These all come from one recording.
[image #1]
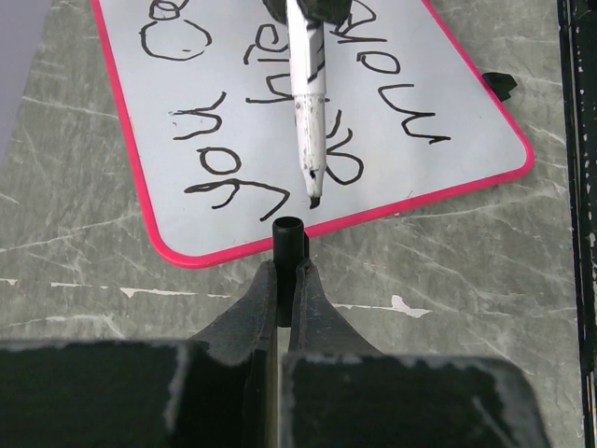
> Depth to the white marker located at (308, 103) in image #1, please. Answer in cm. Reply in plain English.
It's about 11.2 centimeters away.
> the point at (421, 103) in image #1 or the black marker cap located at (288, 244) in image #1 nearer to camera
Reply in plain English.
I'd say the black marker cap located at (288, 244) in image #1.
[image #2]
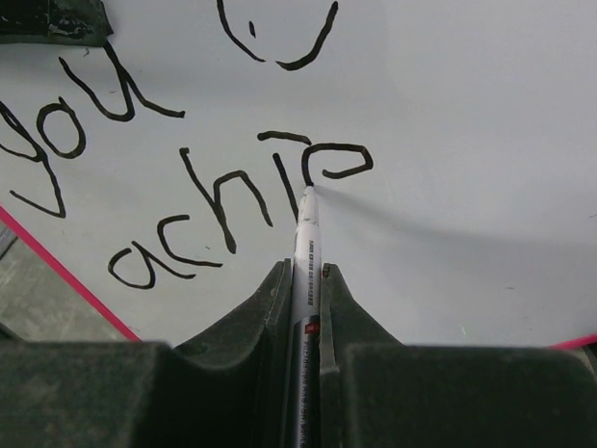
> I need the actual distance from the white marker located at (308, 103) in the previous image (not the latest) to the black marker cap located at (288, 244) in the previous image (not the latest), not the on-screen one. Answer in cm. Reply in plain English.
Roughly 4.8 centimeters in a straight line.
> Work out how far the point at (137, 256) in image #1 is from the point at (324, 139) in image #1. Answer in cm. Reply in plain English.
approx 38.7 centimeters
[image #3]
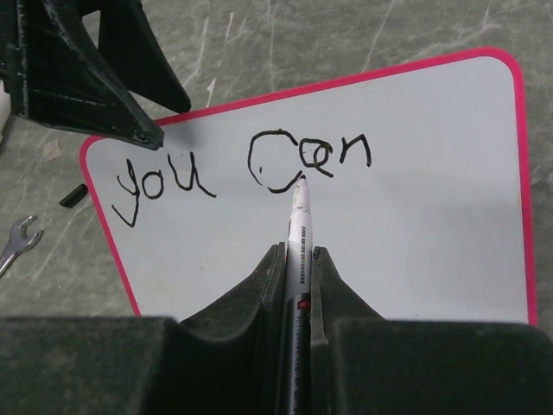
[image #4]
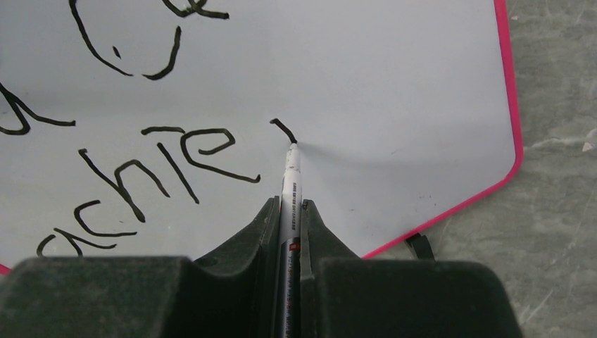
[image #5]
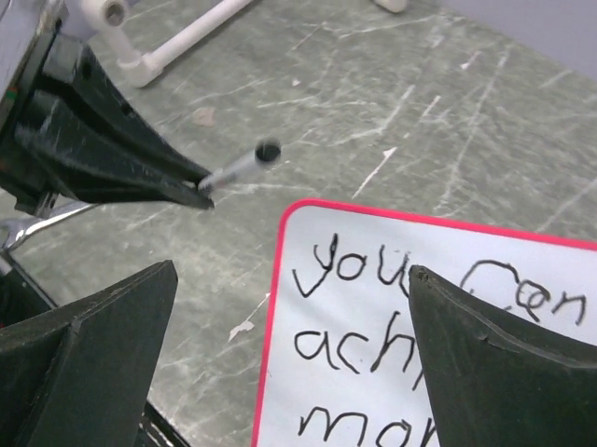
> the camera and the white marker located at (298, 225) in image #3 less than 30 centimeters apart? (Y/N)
Y
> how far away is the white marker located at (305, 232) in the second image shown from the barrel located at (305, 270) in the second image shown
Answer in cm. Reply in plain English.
I'd say 2.3 centimeters.
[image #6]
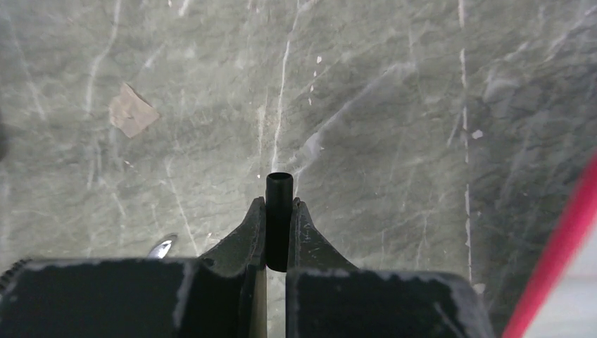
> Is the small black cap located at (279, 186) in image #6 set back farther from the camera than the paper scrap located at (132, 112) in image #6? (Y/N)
N
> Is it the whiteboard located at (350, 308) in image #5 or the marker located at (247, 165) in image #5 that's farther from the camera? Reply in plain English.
The whiteboard.
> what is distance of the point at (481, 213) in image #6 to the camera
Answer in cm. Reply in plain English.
Looks like 23.2 centimeters.
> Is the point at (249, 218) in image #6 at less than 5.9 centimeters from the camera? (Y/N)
N
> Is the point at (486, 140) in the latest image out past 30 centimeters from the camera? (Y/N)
N
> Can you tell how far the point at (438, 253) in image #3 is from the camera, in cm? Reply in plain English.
Around 27.3 centimeters.
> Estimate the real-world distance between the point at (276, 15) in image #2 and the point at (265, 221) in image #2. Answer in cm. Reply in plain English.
The distance is about 9.0 centimeters.
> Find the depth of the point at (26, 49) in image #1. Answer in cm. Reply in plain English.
Around 63.2 centimeters.
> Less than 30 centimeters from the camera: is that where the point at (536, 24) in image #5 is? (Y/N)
N
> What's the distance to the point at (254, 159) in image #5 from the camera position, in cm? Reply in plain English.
It's 18.1 centimeters away.
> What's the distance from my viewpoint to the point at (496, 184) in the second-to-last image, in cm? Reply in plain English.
Its depth is about 51.8 centimeters.
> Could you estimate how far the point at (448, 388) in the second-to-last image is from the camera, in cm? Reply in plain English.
It's 10.5 centimeters away.
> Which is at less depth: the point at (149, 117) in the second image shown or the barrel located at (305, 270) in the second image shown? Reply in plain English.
The barrel located at (305, 270) in the second image shown.
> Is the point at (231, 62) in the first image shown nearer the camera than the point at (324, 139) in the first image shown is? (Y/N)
N
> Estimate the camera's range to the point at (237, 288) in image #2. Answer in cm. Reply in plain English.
22.8 centimeters or so.
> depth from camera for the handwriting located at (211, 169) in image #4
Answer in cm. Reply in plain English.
About 18.4 centimeters.
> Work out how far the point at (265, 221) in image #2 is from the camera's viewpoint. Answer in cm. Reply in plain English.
It's about 20.3 centimeters away.
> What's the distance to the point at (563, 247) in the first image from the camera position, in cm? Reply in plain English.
It's 29.6 centimeters away.
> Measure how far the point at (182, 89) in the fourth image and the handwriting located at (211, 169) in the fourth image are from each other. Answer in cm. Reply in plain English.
I'd say 4.9 centimeters.
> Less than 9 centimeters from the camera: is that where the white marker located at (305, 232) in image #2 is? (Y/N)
N
